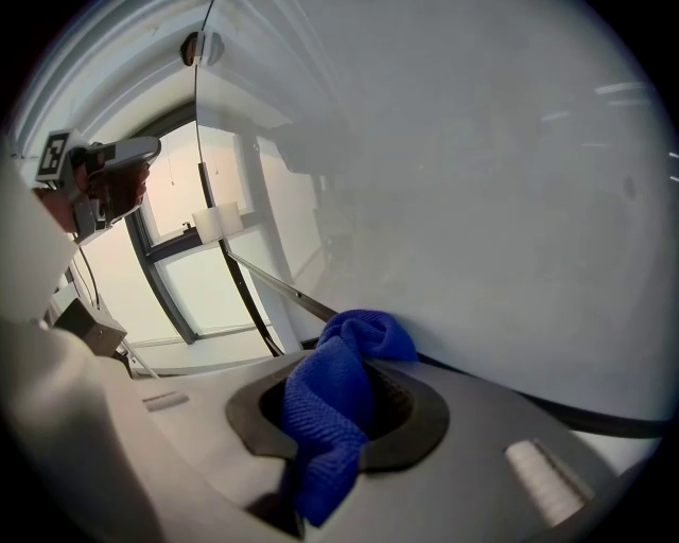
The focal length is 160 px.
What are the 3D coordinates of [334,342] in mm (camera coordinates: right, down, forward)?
(-3, 41, 85)

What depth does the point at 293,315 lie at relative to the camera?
956 millimetres

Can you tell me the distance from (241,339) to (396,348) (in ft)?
4.688

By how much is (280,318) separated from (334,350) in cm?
95.6

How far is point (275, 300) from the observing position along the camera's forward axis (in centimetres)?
86.8

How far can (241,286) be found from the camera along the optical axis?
60.1 centimetres

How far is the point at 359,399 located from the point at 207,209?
55.3 centimetres

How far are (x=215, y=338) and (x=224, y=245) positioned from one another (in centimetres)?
112.1

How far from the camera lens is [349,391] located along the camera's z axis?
0.070m

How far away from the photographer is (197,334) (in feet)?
3.656

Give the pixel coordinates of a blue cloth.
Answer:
(330, 420)

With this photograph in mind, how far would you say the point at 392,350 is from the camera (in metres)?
0.088

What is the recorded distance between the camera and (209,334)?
113.7 cm

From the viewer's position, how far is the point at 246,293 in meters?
0.624

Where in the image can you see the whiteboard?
(479, 191)

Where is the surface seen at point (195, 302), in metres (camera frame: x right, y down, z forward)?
(-1.155, 0.272, 1.012)
